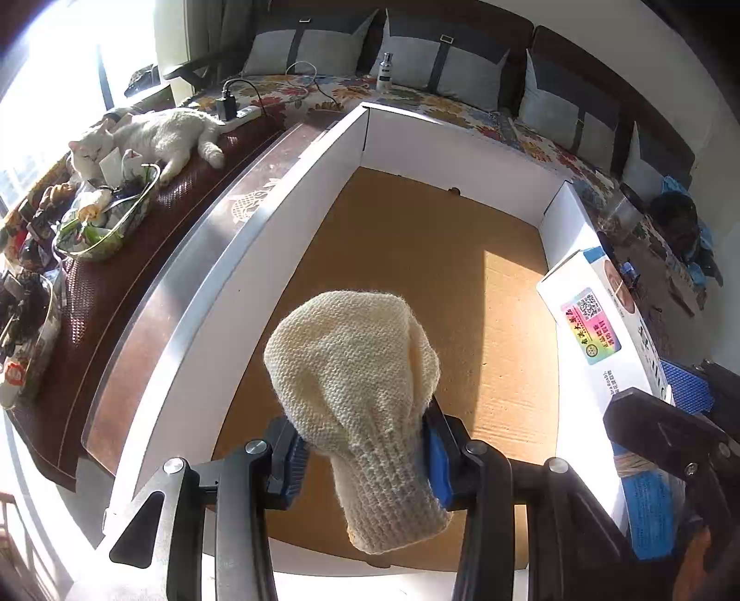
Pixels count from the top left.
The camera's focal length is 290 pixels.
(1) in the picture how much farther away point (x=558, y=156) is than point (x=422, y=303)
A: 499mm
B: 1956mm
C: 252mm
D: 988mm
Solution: A
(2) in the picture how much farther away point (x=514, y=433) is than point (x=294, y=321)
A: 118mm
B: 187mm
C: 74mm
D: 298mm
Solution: A
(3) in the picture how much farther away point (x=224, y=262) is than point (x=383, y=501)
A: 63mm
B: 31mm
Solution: A
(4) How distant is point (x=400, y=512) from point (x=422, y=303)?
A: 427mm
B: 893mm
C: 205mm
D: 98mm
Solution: C
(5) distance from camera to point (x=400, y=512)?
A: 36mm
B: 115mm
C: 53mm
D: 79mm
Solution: D
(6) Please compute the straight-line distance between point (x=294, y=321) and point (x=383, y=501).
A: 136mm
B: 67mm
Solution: B
